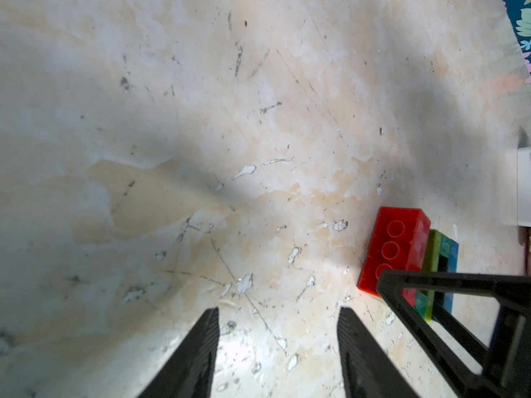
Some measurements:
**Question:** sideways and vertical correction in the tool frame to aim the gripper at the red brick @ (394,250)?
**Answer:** Right: 0.081 m and down: 0.031 m.

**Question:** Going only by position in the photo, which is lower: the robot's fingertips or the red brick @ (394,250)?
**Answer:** The robot's fingertips.

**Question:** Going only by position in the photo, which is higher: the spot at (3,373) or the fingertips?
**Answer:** The fingertips.

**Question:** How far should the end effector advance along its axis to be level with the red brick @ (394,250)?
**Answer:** Approximately 0.072 m.

